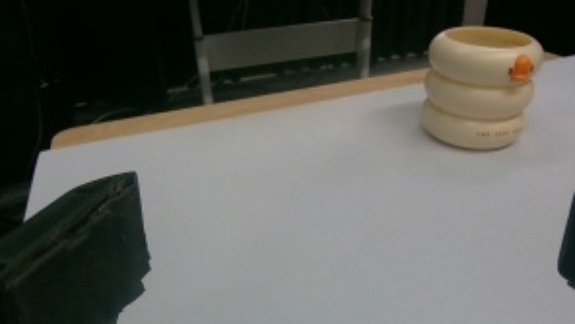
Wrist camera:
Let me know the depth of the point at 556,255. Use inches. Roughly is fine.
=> about 11 in
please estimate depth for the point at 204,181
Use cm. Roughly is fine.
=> about 38 cm
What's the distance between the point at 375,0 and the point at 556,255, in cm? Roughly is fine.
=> about 229 cm
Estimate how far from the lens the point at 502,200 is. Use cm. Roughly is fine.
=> about 33 cm
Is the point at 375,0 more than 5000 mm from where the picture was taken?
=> no
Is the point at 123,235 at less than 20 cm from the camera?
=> yes
